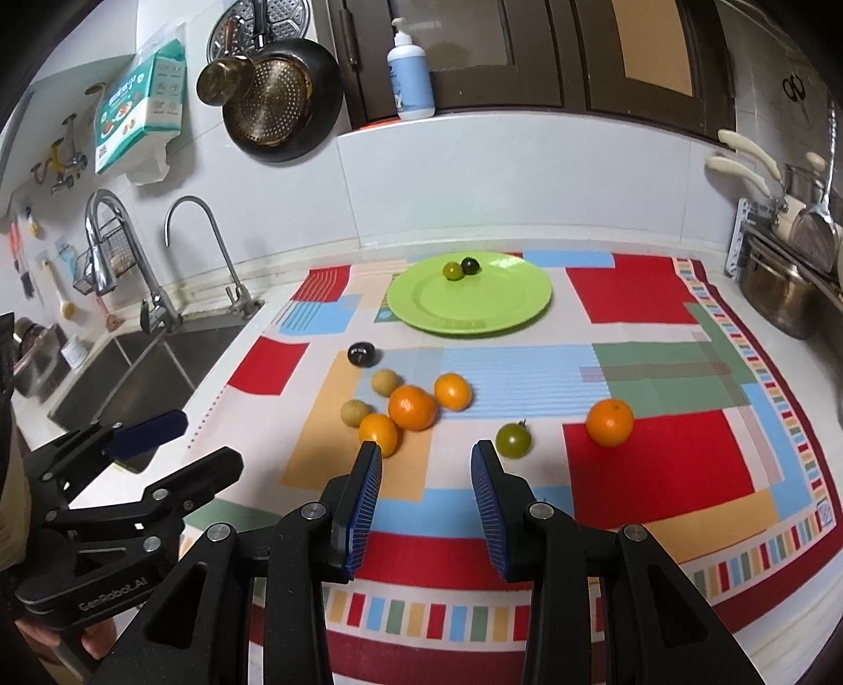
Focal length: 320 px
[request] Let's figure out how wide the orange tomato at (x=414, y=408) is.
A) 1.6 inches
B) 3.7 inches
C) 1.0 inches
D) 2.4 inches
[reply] A
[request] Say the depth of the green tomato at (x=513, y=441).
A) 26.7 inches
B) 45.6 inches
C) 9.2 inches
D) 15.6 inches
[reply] C
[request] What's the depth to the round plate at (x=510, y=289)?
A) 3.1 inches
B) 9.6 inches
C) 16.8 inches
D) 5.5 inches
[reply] C
